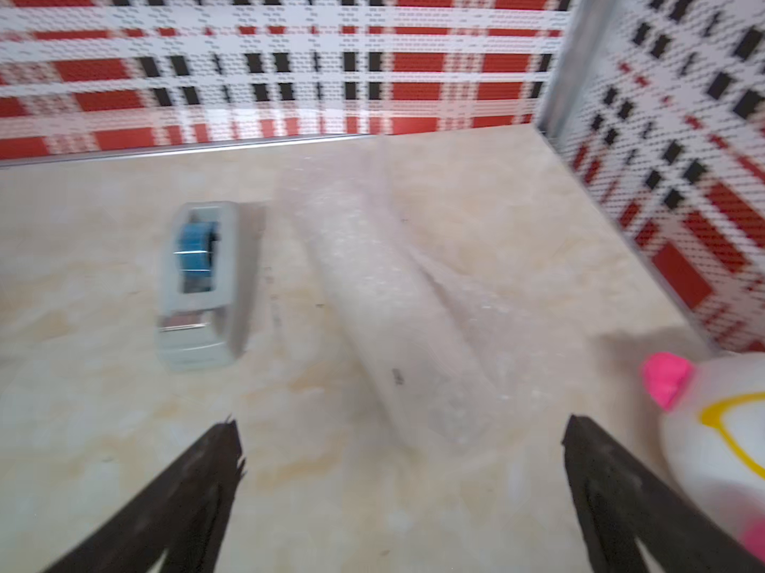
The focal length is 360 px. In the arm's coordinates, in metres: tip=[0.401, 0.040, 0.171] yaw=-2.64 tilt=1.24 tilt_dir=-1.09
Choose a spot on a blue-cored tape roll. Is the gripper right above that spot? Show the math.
Blue-cored tape roll: at (195, 244)
Spot straight below the gripper: (384, 547)
Gap right in the image ≈ -0.145 m
Gap up in the image ≈ 0.155 m
Image right, in the arm's axes = (cos(yaw), sin(yaw)) = (cos(-2.64), sin(-2.64)) = (-0.877, -0.481)
Image up, in the arm's axes = (-sin(yaw), cos(yaw)) = (0.481, -0.877)
Move = gap right × image right + gap up × image up = -0.145 × (-0.877, -0.481) + 0.155 × (0.481, -0.877) = (0.202, -0.066) m
New position = tip + move = (0.401, 0.040) + (0.202, -0.066) = (0.603, -0.026) m
Distance to move = √(0.202² + (-0.066)²) = 0.213 m
Lined up (within 0.02 m)? 0.213 ≥ 0.02, so no
